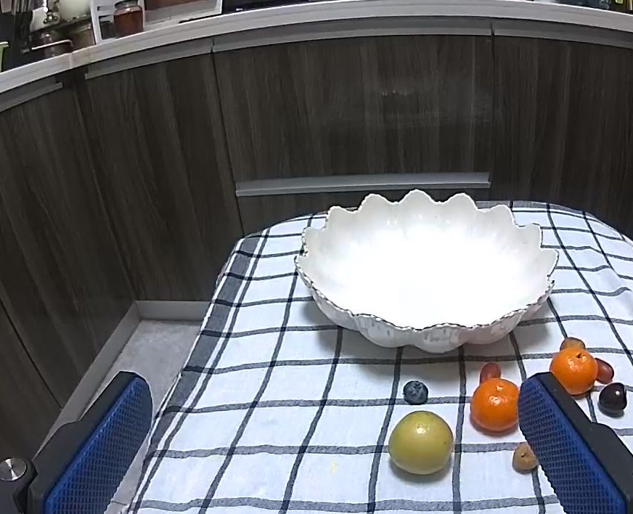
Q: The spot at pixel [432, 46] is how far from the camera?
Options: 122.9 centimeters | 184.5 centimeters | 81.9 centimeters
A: 81.9 centimeters
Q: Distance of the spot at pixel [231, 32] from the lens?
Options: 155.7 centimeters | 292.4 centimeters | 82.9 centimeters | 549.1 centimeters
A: 82.9 centimeters
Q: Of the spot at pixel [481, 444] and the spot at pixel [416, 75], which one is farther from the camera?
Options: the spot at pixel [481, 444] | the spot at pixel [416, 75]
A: the spot at pixel [416, 75]
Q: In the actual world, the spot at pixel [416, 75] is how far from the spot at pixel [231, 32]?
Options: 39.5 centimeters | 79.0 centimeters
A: 39.5 centimeters
